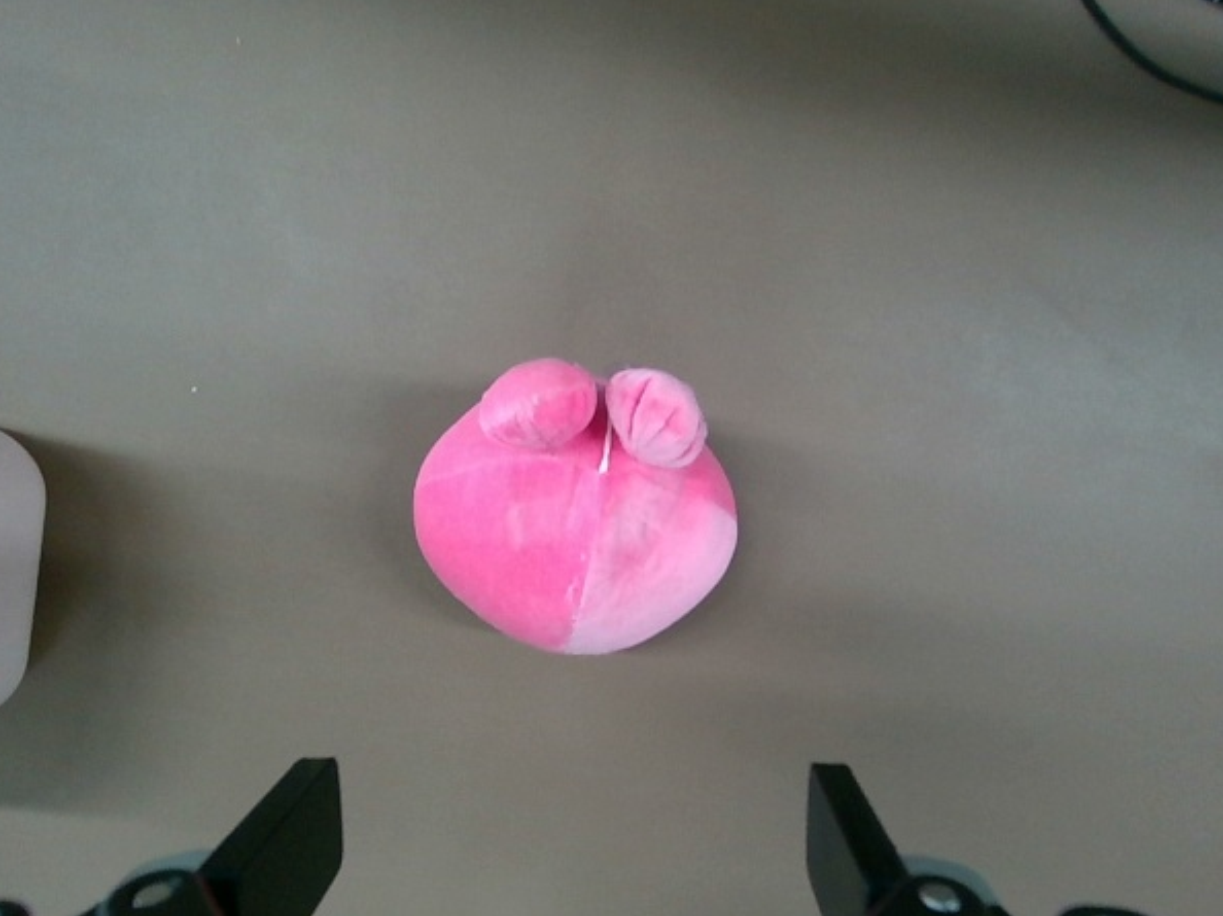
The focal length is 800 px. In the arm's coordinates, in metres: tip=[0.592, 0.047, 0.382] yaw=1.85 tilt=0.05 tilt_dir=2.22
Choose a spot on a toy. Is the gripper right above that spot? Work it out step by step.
Toy: at (573, 501)
Going straight down, the gripper lands at: (585, 563)
Error right in the picture ≈ -0.005 m
Error up in the picture ≈ 0.033 m
Picture right, in the arm's axes = (cos(yaw), sin(yaw)) = (cos(1.85), sin(1.85)) = (-0.276, 0.961)
Picture up, in the arm's axes = (-sin(yaw), cos(yaw)) = (-0.961, -0.276)
Move = error right × picture right + error up × picture up = -0.005 × (-0.276, 0.961) + 0.033 × (-0.961, -0.276) = (-0.030, -0.014) m
New position = tip + move = (0.592, 0.047) + (-0.030, -0.014) = (0.562, 0.033) m
Distance to move = √((-0.030)² + (-0.014)²) = 0.033 m
Lined up (within 0.02 m)? 0.033 ≥ 0.02, so no
